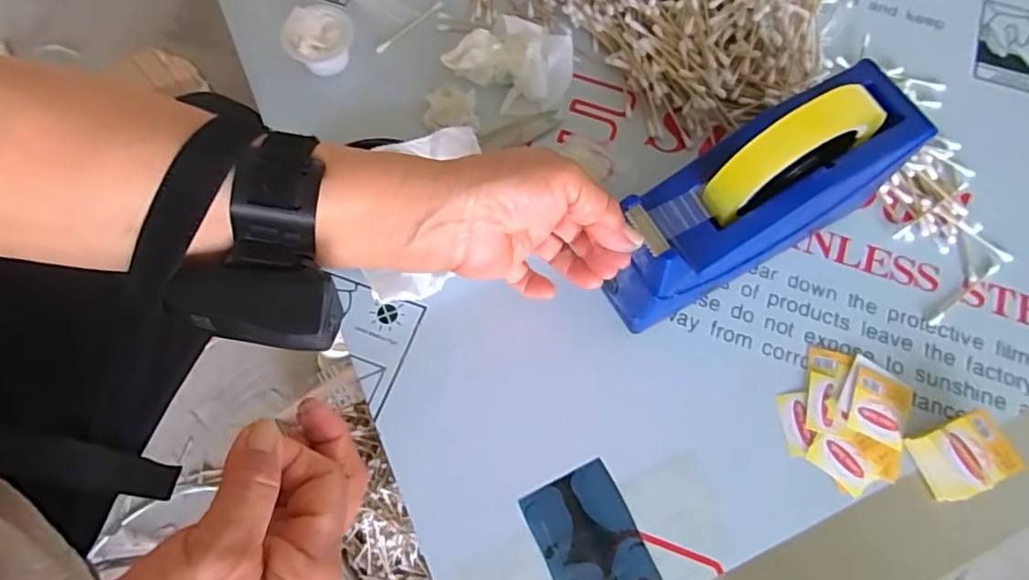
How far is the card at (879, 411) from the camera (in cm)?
38.6
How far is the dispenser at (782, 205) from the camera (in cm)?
35.7
